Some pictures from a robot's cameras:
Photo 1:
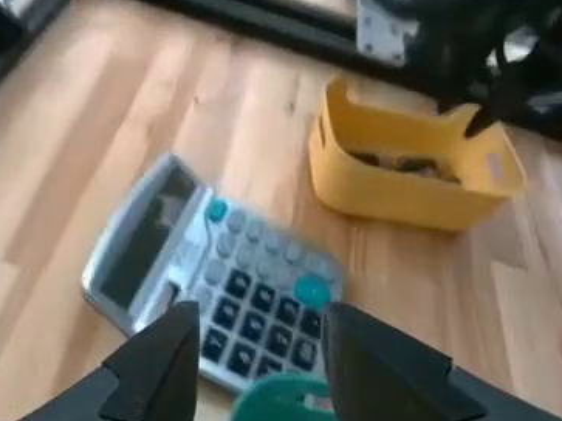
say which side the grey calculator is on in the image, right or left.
Left.
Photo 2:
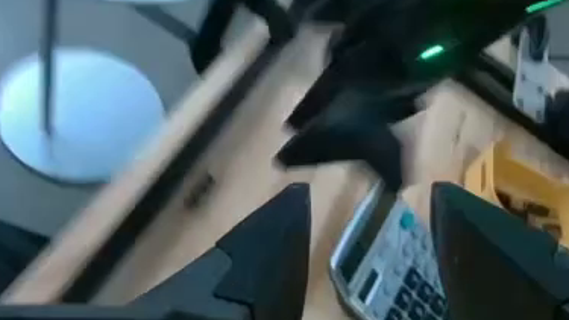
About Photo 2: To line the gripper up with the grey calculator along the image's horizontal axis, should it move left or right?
Right.
